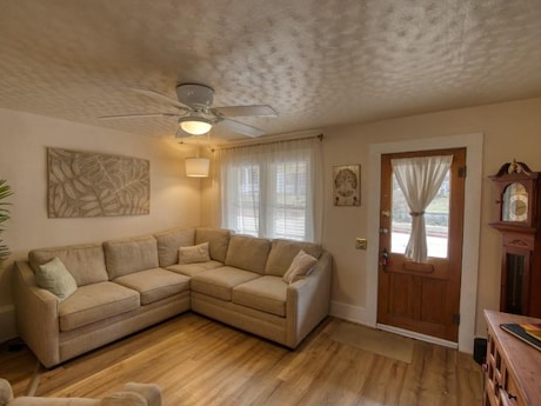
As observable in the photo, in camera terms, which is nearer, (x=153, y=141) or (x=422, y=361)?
(x=422, y=361)

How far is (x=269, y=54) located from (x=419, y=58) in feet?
3.02

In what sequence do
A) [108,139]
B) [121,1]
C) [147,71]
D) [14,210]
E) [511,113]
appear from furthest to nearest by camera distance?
1. [108,139]
2. [14,210]
3. [511,113]
4. [147,71]
5. [121,1]

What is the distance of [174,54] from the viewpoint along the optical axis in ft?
5.36

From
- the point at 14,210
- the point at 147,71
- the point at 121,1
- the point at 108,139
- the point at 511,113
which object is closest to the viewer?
the point at 121,1

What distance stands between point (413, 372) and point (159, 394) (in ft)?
6.90

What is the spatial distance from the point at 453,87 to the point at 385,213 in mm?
1367

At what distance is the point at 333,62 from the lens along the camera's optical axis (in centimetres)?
173

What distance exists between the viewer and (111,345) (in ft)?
8.71

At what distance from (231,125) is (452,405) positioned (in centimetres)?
289

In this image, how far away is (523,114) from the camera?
233cm

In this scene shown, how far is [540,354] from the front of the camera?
4.14 ft

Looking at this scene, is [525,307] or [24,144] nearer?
[525,307]

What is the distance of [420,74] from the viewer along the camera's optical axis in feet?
6.16

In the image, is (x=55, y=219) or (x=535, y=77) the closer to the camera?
(x=535, y=77)

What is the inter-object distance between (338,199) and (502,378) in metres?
2.17

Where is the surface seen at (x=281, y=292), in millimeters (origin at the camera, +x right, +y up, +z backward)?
(117, -934, -2782)

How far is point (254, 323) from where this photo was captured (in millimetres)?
2798

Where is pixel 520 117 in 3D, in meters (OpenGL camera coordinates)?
(2.19, 0.75, -2.34)

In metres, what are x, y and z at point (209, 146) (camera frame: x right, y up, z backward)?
(-1.02, 0.95, -4.52)

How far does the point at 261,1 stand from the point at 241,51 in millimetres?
436

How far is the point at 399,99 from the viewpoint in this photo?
92.9 inches

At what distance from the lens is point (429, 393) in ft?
6.64
